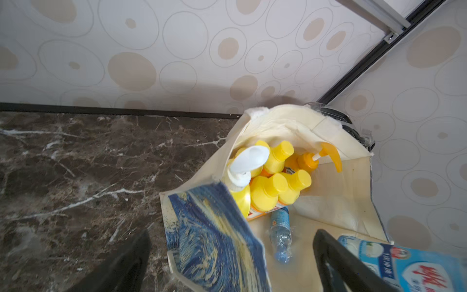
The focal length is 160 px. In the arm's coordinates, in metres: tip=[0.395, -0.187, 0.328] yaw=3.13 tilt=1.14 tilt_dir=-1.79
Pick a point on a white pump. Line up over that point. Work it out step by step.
White pump: at (252, 158)
Where the gripper would land: (170, 262)
Offset right in the picture: about 0.038 m
Offset up in the picture: about 0.077 m
Picture right, in the arm's axes = (cos(yaw), sin(yaw)) = (cos(3.13), sin(3.13)) = (-1.000, 0.012)
Picture up, in the arm's axes = (-sin(yaw), cos(yaw)) = (-0.012, -1.000)
Move = offset right * picture right + offset up * picture up = 0.038 * (-1.000, 0.012) + 0.077 * (-0.012, -1.000) = (-0.039, -0.077) m
Target = tip + move = (0.395, -0.187) + (-0.039, -0.077) = (0.356, -0.264) m
Distance to move = sqrt((-0.039)^2 + (-0.077)^2) = 0.086 m
Lined up before moving (within 0.02 m)? 0.086 >= 0.02, so no
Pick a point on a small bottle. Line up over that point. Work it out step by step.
Small bottle: at (279, 232)
Where the gripper would land: (170, 262)
Offset right in the picture: about 0.229 m
Offset up in the picture: about 0.055 m
Picture right, in the arm's axes = (cos(yaw), sin(yaw)) = (cos(3.13), sin(3.13)) = (-1.000, 0.012)
Picture up, in the arm's axes = (-sin(yaw), cos(yaw)) = (-0.012, -1.000)
Move = offset right * picture right + offset up * picture up = 0.229 * (-1.000, 0.012) + 0.055 * (-0.012, -1.000) = (-0.230, -0.052) m
Target = tip + move = (0.395, -0.187) + (-0.230, -0.052) = (0.165, -0.239) m
Distance to move = sqrt((-0.230)^2 + (-0.052)^2) = 0.236 m
Lined up before moving (within 0.02 m)? 0.236 >= 0.02, so no
